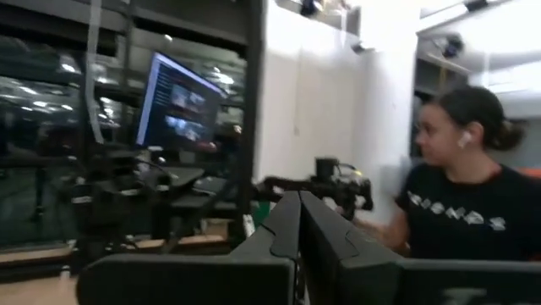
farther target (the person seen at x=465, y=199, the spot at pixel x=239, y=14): spot at pixel x=239, y=14
